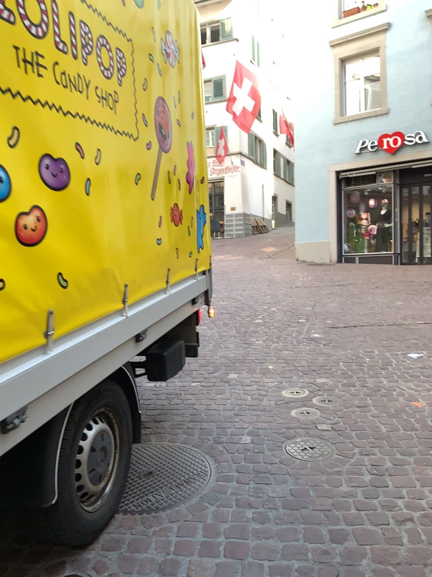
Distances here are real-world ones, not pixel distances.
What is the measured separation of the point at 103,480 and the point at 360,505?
118 centimetres

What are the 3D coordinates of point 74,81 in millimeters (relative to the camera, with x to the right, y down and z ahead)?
(-504, -725, 1701)

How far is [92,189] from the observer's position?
71.6 inches

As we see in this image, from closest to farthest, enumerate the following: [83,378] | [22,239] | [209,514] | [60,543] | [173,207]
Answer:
[22,239], [83,378], [60,543], [209,514], [173,207]

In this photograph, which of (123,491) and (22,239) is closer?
(22,239)

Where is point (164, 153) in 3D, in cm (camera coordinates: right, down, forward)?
(-29, -73, 262)

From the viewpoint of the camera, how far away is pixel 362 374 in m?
4.03

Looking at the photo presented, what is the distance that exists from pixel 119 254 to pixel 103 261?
16 cm

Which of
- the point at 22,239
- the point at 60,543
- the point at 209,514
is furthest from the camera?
the point at 209,514

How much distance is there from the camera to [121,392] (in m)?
2.36

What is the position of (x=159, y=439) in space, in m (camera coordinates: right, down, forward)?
(-0.36, 0.95, 3.00)

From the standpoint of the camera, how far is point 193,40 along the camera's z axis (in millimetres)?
2986

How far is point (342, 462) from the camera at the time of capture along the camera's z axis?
262cm

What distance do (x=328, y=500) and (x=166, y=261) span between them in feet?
4.89

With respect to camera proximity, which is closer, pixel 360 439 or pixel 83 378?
pixel 83 378

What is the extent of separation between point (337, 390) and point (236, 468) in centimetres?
139

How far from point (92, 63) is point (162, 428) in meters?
2.22

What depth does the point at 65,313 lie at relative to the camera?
1676 millimetres

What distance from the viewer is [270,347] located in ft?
16.1

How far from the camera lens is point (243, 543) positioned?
2.02 m

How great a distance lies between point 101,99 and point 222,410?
227 cm

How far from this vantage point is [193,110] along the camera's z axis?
9.88ft

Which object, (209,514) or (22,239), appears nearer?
(22,239)
